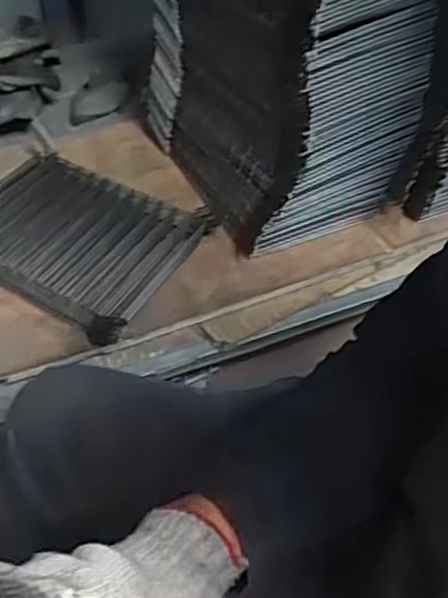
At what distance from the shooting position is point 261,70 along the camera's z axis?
73.2 centimetres

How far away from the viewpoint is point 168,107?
0.907 m

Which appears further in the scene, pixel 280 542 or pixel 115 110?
pixel 115 110

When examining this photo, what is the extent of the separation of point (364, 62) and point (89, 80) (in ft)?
1.585

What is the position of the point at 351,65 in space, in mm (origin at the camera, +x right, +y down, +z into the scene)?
(133, -243, 716)

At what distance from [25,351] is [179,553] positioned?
371 mm

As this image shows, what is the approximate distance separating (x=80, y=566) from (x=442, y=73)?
660 mm

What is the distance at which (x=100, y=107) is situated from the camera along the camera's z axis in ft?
3.372

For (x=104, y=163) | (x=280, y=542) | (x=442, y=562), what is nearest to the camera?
(x=442, y=562)

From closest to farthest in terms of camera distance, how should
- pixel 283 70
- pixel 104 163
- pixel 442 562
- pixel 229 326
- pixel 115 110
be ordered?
pixel 442 562
pixel 283 70
pixel 229 326
pixel 104 163
pixel 115 110

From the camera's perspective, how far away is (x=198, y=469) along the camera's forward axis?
0.488 meters

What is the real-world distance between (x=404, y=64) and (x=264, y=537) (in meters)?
0.548

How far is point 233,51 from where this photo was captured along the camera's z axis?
2.499 ft

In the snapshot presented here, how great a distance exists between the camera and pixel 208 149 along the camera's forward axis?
0.859 metres

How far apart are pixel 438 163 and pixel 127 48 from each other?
59.7 centimetres

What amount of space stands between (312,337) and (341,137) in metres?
0.246

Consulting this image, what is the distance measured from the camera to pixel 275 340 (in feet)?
2.595

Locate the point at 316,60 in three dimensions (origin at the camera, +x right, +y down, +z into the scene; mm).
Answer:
(93, -237, 680)

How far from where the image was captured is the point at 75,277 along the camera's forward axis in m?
0.766

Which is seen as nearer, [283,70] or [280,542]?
[280,542]

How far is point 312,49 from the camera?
2.186 feet

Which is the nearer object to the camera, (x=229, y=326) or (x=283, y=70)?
(x=283, y=70)

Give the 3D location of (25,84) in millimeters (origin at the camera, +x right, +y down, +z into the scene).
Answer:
(-275, -297, 925)
